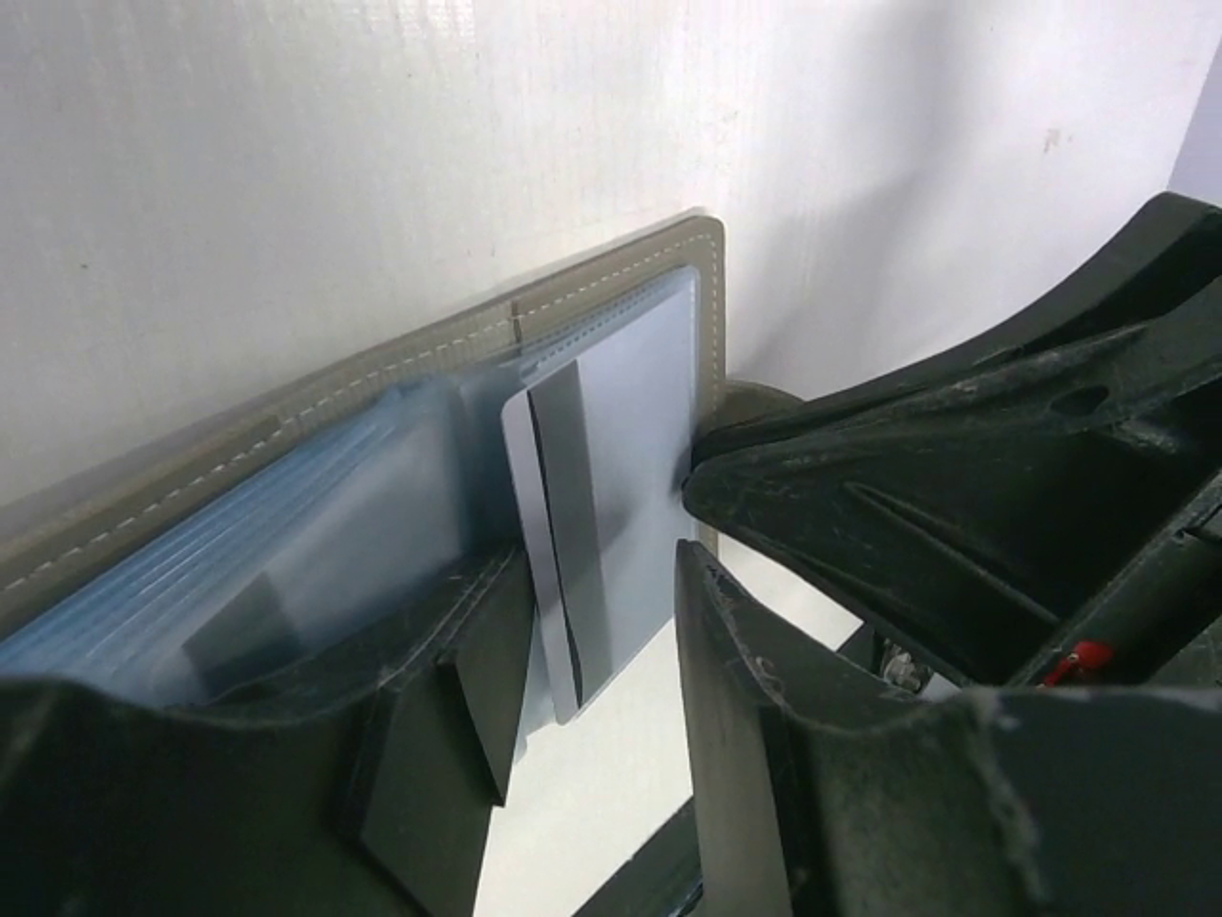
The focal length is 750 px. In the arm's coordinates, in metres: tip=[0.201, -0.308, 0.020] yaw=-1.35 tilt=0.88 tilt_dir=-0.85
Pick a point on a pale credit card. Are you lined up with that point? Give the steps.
Pale credit card: pixel (615, 459)
Spot straight below the gripper: (578, 536)
Gap right in the image ≈ 0.012 m
Gap up in the image ≈ 0.013 m
Image right, in the arm's axes = (cos(yaw), sin(yaw)) = (cos(-1.35), sin(-1.35)) = (0.219, -0.976)
Image up, in the arm's axes = (-sin(yaw), cos(yaw)) = (0.976, 0.219)
Move = gap right × image right + gap up × image up = 0.012 × (0.219, -0.976) + 0.013 × (0.976, 0.219) = (0.015, -0.009) m
Target = tip + move = (0.201, -0.308) + (0.015, -0.009) = (0.216, -0.317) m
Distance to move = √(0.015² + (-0.009)²) = 0.017 m
Lined up (within 0.02 m)? 0.017 < 0.02, so yes
